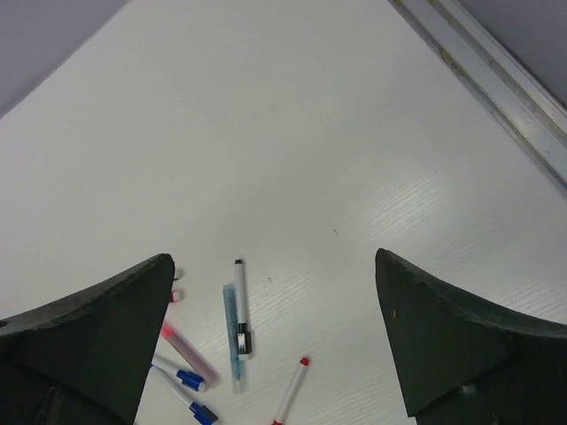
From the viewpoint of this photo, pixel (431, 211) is 35.4 centimetres away.
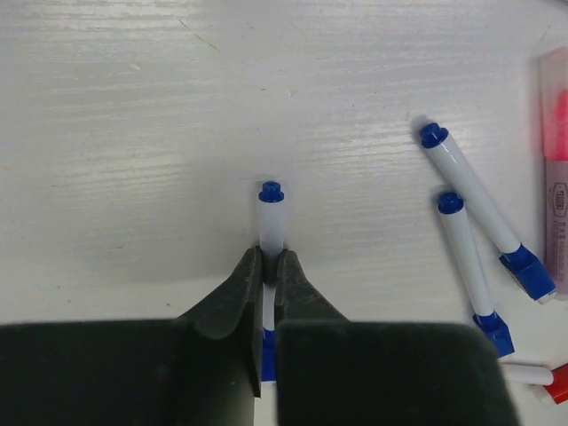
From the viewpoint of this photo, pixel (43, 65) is 10.6 centimetres away.
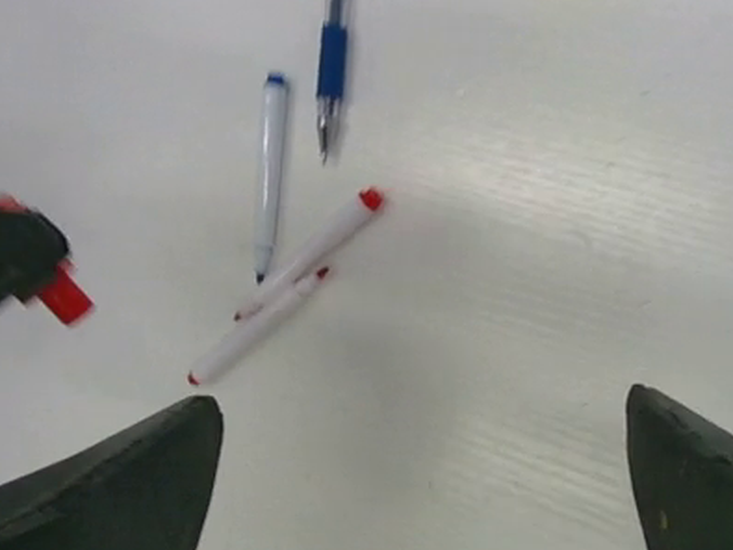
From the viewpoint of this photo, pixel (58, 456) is 38.1 centimetres away.
